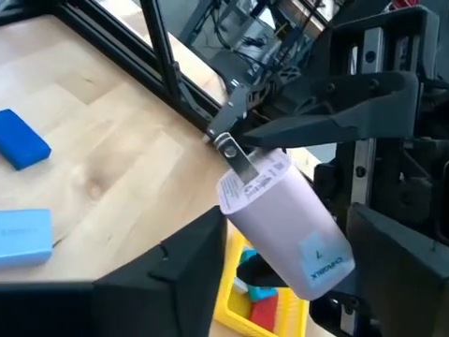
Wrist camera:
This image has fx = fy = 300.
1. If the camera may only move in a straight line, which of the light blue block at column 8, row 234 or the pink plug-in charger is the shorter trip to bump?
A) the pink plug-in charger B) the light blue block
A
2. Rotate the picture 90 degrees clockwise. Does the light blue block at column 8, row 234 end up below or above the pink plug-in charger?
A) above B) below
A
3. If the camera may only move in a straight line, which of the light blue block at column 8, row 234 or the pink plug-in charger is the shorter trip to bump?
A) the pink plug-in charger B) the light blue block
A
4. If the pink plug-in charger slides right in the image, does the sideways gap between it and the light blue block at column 8, row 234 get smaller?
A) yes B) no
B
